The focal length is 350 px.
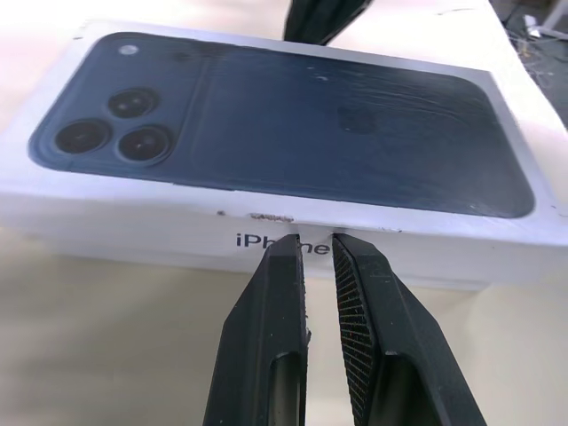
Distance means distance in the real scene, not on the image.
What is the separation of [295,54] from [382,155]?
2.37 inches

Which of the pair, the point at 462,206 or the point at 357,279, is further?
the point at 462,206

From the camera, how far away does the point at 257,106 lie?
0.121 metres

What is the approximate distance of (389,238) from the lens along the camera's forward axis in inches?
3.95

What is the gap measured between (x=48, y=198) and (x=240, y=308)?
6.7 cm

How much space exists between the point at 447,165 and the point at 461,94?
1.75 inches

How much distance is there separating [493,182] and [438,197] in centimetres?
2.4

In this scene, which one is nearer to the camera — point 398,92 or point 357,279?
point 357,279

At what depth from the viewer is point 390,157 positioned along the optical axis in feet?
0.373

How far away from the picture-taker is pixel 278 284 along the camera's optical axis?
0.072 m

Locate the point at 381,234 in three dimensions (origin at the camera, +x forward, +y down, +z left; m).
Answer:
(0.099, 0.006, -0.027)

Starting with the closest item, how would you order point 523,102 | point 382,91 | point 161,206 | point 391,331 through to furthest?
point 391,331, point 161,206, point 382,91, point 523,102

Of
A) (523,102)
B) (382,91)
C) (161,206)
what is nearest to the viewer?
(161,206)

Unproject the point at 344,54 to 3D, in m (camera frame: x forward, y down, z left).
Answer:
(0.146, -0.067, -0.025)

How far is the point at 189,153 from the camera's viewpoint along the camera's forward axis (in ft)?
0.350

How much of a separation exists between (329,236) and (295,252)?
0.78 inches

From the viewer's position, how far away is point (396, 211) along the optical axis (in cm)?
10.1

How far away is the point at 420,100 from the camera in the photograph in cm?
13.4

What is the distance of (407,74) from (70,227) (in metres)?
0.136

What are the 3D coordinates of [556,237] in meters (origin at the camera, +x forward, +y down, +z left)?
(0.105, 0.007, -0.082)

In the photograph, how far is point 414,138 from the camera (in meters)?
0.121

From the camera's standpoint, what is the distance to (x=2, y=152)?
0.334ft

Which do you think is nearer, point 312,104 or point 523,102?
point 312,104
